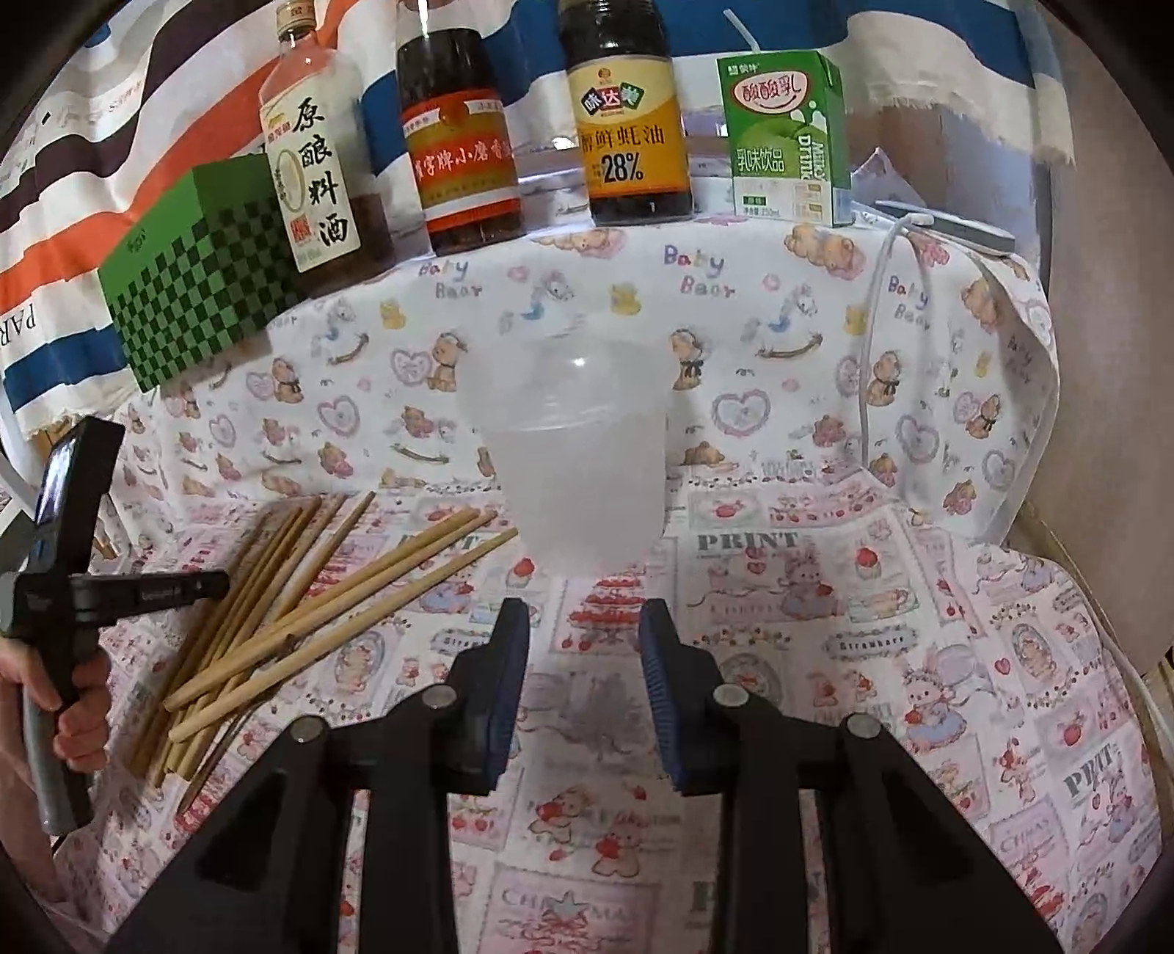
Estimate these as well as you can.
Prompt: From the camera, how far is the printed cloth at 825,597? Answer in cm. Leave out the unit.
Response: 17.8

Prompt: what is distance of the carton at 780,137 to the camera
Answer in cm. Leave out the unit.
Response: 16.6

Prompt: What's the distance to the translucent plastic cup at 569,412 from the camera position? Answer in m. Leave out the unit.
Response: 0.152

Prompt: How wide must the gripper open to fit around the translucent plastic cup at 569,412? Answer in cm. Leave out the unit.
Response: 7.5

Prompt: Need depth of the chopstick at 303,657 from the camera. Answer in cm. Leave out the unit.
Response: 18.4

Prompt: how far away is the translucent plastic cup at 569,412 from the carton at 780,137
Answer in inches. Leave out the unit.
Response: 7.7

